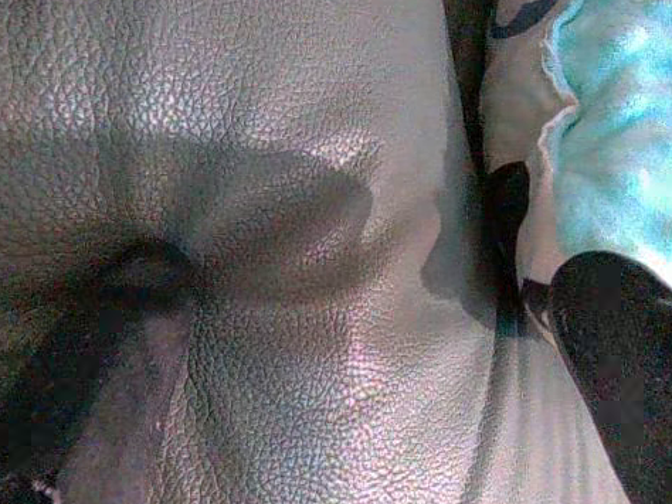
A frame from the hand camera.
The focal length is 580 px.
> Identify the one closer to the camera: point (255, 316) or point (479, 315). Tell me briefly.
point (255, 316)
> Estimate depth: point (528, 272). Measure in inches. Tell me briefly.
6.0 in, roughly.
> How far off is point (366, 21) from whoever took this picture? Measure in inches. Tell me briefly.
Close to 5.0 in.
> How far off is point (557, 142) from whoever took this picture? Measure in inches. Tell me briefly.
About 6.3 in.
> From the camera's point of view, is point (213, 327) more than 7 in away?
No.
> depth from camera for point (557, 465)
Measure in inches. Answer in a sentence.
I'd say 6.9 in.
